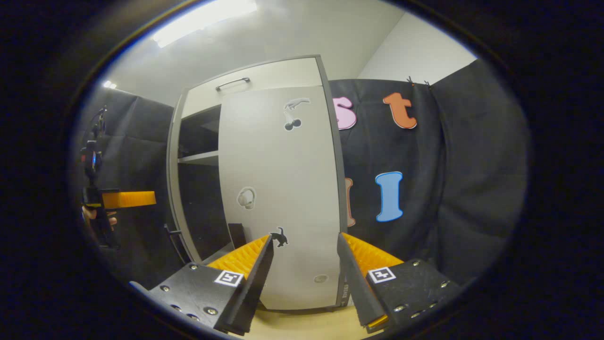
1. What distance separates the point at [301, 227] from the camera? Use cm.
About 29.3 cm
2. What is the distance between the camera and the point at [370, 145]? Use cm.
About 69.6 cm
3. Judging by depth only, is the point at [213, 174] nearer to the viewer than the point at [210, 268]?
No
4. How far away from the viewer does the point at [372, 73] sit? Use cm.
About 113.6 cm
